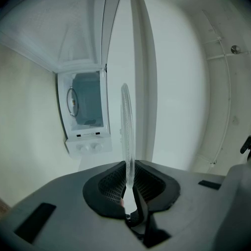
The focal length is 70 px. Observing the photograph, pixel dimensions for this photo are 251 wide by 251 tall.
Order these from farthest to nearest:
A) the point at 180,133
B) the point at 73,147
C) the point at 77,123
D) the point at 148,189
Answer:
1. the point at 180,133
2. the point at 77,123
3. the point at 73,147
4. the point at 148,189

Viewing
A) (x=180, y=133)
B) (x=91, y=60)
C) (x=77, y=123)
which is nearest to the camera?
(x=91, y=60)

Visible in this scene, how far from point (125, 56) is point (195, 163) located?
2.647m

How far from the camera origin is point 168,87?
2.168ft

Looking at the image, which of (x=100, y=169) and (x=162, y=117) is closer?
(x=100, y=169)

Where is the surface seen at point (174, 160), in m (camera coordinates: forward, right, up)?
(1.018, 0.793, -0.582)

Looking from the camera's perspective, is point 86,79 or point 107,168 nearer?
point 107,168

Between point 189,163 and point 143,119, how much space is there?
1.693 metres

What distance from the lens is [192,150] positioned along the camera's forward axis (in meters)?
1.174

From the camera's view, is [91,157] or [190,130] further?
[190,130]

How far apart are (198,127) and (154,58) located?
4.506ft

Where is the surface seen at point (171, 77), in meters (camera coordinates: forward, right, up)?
(0.646, 0.497, 0.520)

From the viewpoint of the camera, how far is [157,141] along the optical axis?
77.9cm

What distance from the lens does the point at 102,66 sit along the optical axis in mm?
273

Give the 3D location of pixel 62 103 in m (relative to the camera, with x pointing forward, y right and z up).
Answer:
(0.301, -0.310, 0.107)

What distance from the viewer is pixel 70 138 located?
34.9cm

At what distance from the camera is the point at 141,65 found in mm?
676

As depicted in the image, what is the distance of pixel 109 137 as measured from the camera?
381mm

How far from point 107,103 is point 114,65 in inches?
20.76

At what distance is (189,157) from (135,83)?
177.5 cm

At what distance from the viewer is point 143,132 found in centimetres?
86.3

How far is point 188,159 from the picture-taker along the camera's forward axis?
3.963 ft

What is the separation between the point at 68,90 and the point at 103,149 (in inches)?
14.98
